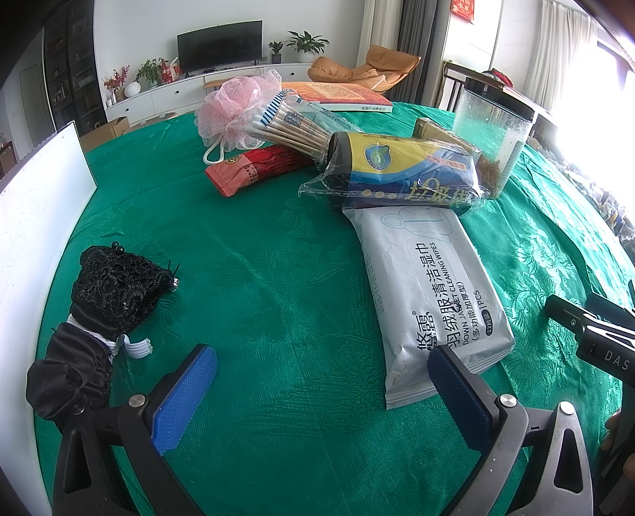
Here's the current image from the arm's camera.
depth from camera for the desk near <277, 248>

6 inches

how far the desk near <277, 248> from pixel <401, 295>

3 inches

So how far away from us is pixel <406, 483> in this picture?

3 inches

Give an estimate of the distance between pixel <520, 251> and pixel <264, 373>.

9 inches

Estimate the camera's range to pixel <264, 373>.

4 inches

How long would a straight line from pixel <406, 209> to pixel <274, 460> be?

7 inches

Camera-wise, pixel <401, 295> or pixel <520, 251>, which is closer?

pixel <401, 295>

